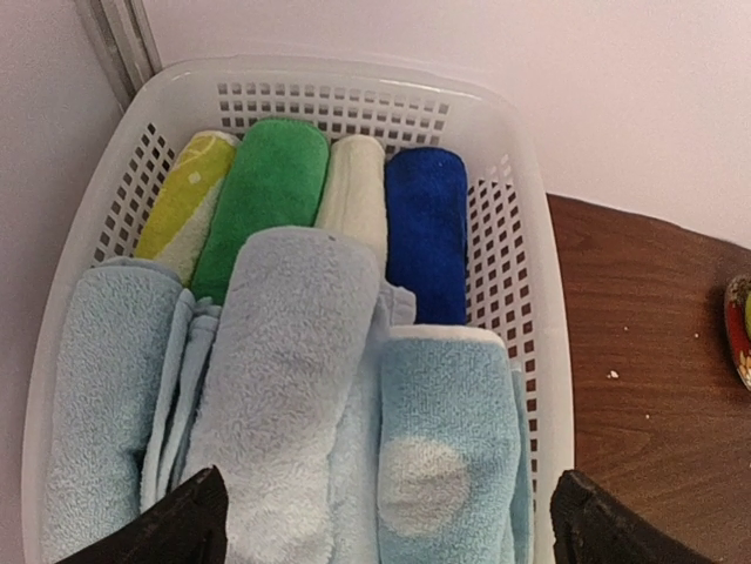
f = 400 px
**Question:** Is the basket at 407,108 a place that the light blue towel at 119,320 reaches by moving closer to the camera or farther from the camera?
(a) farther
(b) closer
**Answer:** (a)

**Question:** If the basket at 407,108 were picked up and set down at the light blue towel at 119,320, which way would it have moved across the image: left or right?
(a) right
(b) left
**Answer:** (b)

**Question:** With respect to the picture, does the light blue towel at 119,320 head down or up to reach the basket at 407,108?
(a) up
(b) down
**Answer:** (a)

